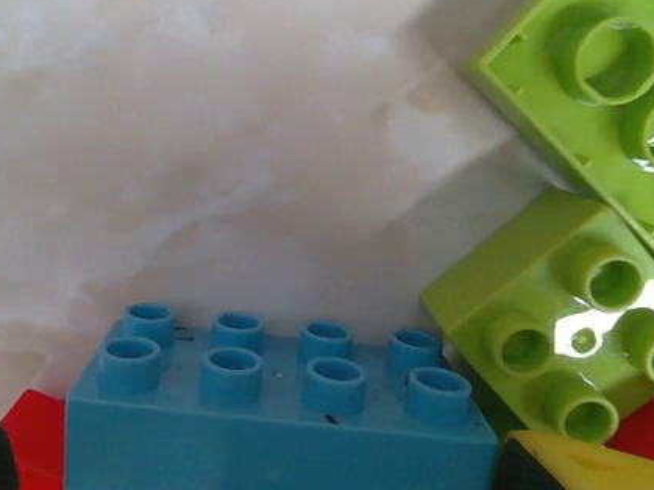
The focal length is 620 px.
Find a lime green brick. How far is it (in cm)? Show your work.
Location: (561, 311)
Endpoints: (496, 231), (639, 406)
Span in pixels = √((639 − 496)² + (406 − 231)²) = 226 px
True span ≈ 3.6 cm
Depth = focal length × true span ÷ span in pixels = 620 × 3.6 ÷ 226 = 9.9 cm
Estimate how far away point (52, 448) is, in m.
0.109
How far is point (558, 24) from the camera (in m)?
0.095
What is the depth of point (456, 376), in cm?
9.7
